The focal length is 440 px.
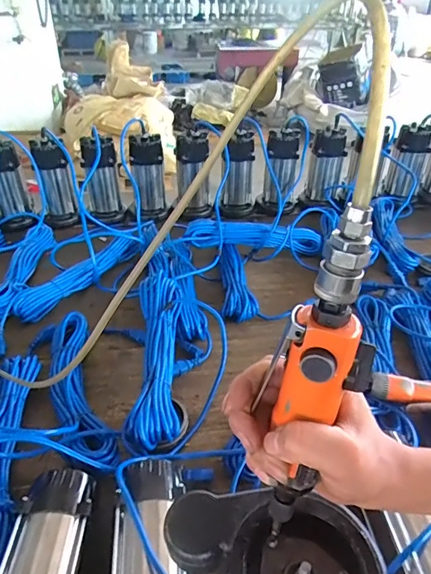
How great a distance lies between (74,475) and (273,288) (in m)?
0.620

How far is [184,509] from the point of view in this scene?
365 millimetres

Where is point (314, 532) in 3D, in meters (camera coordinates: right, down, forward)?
(0.082, 0.202, 0.362)

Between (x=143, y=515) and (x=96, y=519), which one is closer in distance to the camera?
(x=143, y=515)

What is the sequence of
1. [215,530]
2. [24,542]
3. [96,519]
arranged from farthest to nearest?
[96,519]
[24,542]
[215,530]

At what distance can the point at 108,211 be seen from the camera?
127.5cm

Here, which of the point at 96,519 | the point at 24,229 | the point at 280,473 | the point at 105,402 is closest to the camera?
the point at 280,473

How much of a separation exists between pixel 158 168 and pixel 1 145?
40.9 cm

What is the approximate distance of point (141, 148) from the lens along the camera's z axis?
3.894 feet

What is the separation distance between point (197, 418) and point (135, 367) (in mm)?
170

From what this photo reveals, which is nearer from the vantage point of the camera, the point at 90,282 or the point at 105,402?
the point at 105,402

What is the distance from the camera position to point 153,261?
1043 mm

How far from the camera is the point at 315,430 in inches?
9.98

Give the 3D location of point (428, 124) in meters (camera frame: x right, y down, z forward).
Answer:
(0.615, -0.470, 1.272)

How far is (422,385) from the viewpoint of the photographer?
2.194ft

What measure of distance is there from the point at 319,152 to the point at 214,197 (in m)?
0.331

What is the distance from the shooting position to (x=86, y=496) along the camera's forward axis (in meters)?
0.534

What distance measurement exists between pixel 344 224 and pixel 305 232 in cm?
95.4

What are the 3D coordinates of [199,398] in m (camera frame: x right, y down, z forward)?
(-0.027, 0.193, 0.763)

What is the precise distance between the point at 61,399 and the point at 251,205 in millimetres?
832

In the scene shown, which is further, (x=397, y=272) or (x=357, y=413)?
(x=397, y=272)

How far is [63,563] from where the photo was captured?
47.5cm

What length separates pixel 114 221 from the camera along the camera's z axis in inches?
50.79
